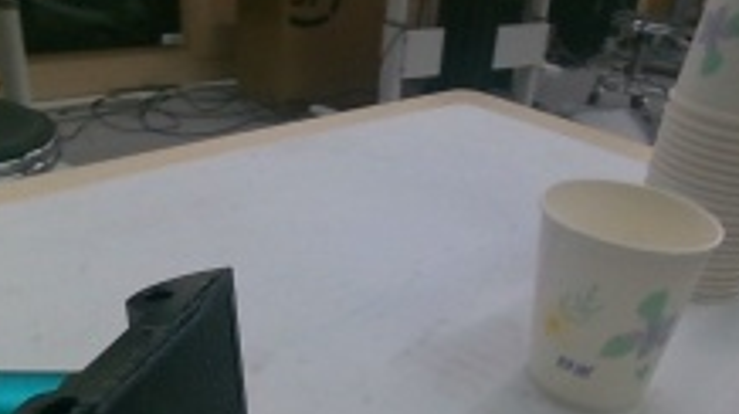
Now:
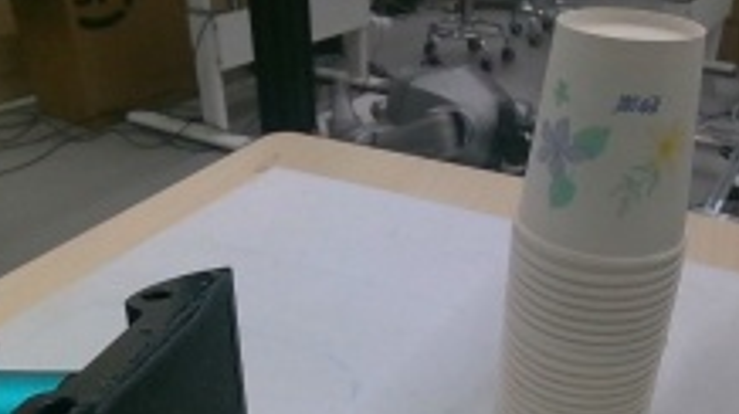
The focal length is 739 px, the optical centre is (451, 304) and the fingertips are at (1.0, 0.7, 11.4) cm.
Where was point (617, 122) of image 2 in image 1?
out of view
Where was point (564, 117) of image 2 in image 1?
[723, 5]
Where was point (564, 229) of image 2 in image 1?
[709, 92]
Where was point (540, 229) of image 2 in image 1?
[690, 93]
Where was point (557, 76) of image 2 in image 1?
out of view
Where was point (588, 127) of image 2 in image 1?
out of view
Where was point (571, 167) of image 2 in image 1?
[722, 44]
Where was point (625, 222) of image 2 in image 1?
out of view
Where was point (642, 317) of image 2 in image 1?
out of view
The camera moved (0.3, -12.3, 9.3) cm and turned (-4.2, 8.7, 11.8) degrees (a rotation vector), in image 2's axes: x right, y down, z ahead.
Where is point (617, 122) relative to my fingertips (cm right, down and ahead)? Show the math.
In image 1: out of view, so can't triangulate
Depth by eye ≈ 25.4 cm
Right of the camera = (x − centre x) × depth ÷ focal length = (617 − 451) × 25.4 ÷ 739 = 5.7 cm
Down from the camera = (y − centre y) × depth ÷ focal length = (122 − 304) × 25.4 ÷ 739 = -6.3 cm
Offset = (right, down, depth) − fingertips = (5.7, -6.3, 25.4) − (1.0, 0.7, 11.4) = (4.7, -7.0, 14.0) cm
Between the fingers? no
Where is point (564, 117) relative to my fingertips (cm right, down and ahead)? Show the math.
In image 1: (723, 5)
Lens distortion: small
Corrected for the turn = (723, 5) rotated by (4.2, -8.7, -11.8) degrees = (538, -86)
Parallax in y = -86 − 117 = -203 px
Pixels from centre = -86 − 304 = -390 px
Depth = (focal length × move down − pixels from centre × move ahead) ÷ parallax = (739 × (-12.3) − (-390) × 9.3) ÷ (-203) = (-9089.7 − (-3627)) ÷ (-203) = -5462.7 ÷ (-203) = 26.9 cm
Right of the camera = (x − centre x) × depth ÷ focal length = (564 − 451) × 26.9 ÷ 739 = 4.1 cm
Down from the camera = (y − centre y) × depth ÷ focal length = (117 − 304) × 26.9 ÷ 739 = -6.8 cm
Offset = (right, down, depth) − fingertips = (4.1, -6.8, 26.9) − (1.0, 0.7, 11.4) = (3.1, -7.5, 15.5) cm
Between the fingers? no
